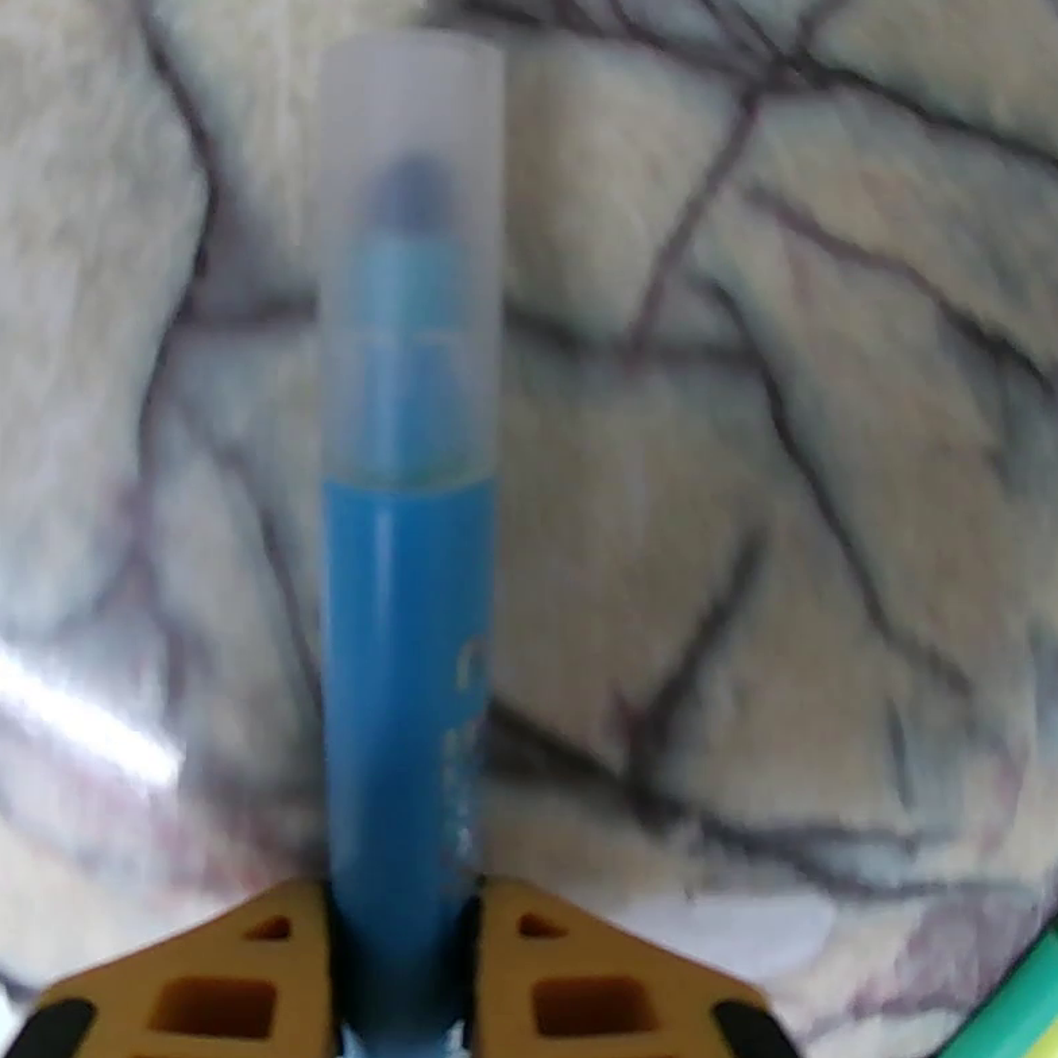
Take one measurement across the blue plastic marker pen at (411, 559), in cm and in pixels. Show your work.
Physical span ≈ 1.4 cm
Edges: (325, 559), (493, 559)
Span in pixels = 493 − 325 = 168 px
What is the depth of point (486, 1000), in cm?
6.3
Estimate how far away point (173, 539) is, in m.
0.09
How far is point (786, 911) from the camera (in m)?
0.10
